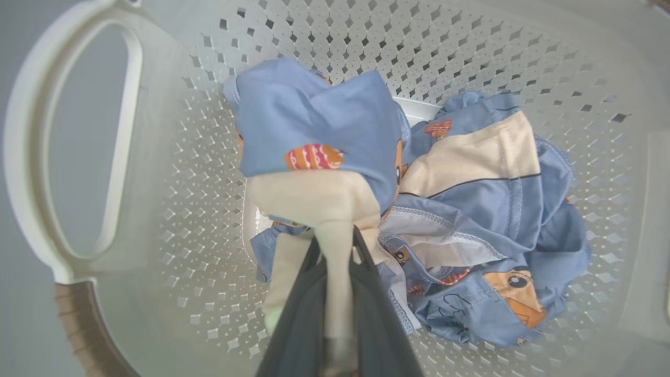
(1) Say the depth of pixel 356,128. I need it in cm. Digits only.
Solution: 10.9
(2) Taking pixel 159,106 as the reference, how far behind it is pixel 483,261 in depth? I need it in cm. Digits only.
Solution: 3.4
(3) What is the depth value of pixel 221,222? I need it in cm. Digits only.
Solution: 18.7
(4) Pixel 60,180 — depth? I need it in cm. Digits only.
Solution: 8.7
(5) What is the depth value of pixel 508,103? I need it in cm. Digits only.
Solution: 15.1
